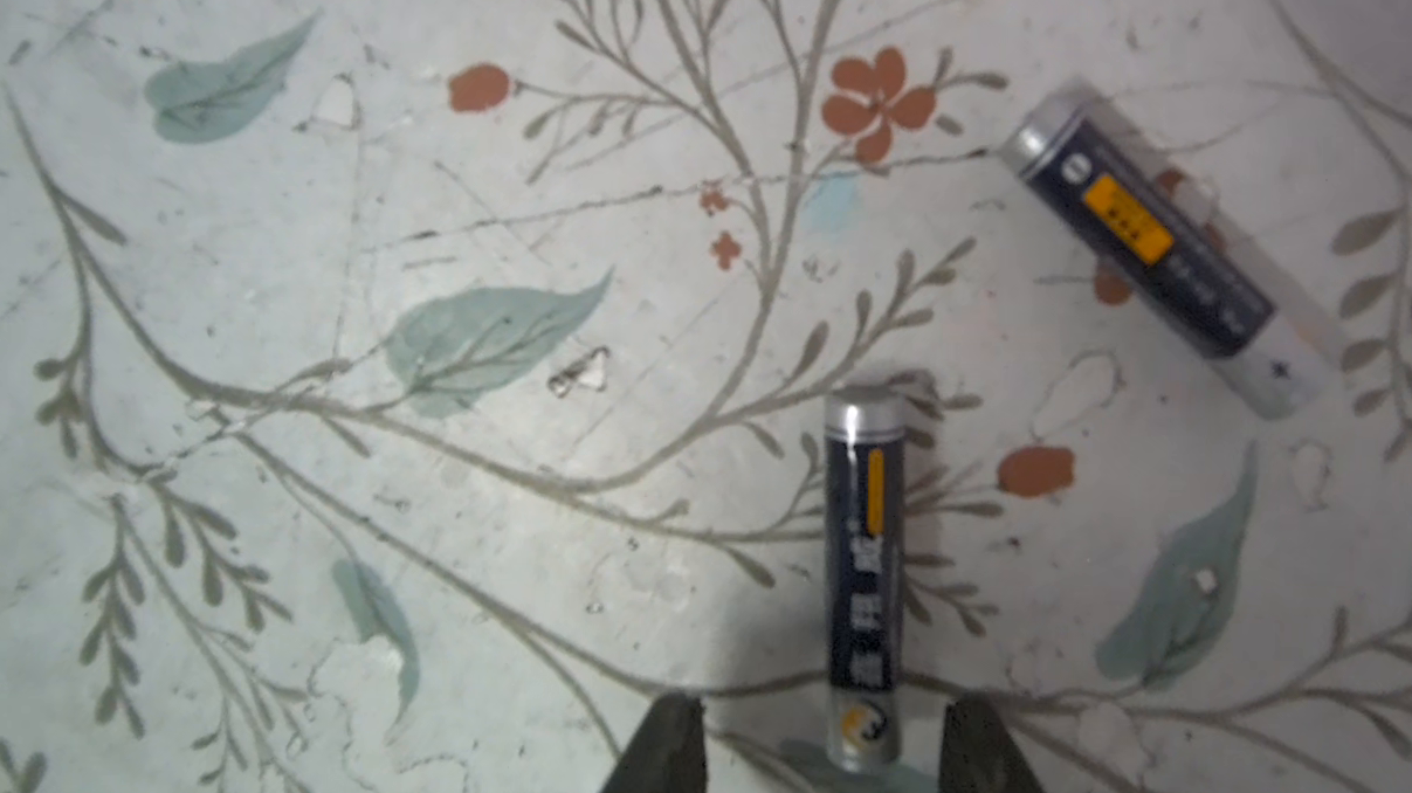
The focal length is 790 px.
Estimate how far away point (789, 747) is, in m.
0.105
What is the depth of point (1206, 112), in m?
0.092
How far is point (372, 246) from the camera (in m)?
0.102
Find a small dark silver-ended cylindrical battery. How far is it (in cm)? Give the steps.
Position in the image: (866, 428)
Opposite edges: (861, 771), (865, 387)
Size in the image = √((865 − 861)² + (771 − 387)²) = 384 px
Physical size ≈ 4.8 cm
Distance = focal length × physical size / size in the image = 790 × 4.8 / 384 = 9.9 cm
